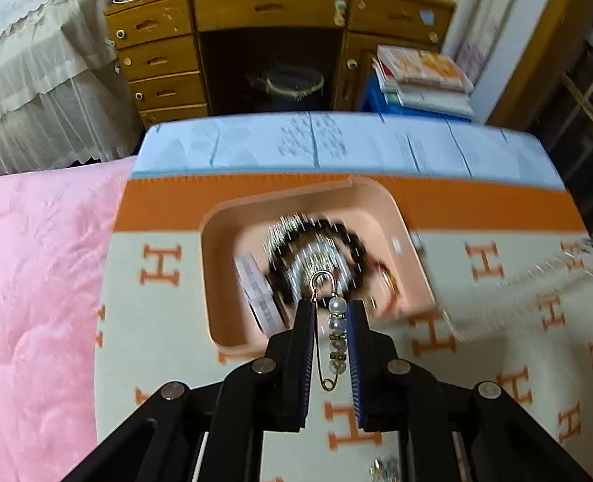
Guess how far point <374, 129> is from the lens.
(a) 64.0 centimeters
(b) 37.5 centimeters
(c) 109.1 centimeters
b

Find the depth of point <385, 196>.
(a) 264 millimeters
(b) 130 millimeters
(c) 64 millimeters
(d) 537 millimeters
a

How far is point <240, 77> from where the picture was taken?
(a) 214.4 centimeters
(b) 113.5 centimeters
b

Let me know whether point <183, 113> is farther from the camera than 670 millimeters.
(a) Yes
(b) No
a

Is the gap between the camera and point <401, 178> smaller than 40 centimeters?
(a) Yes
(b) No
a

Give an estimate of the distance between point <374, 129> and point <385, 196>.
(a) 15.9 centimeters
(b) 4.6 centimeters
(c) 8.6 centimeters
a

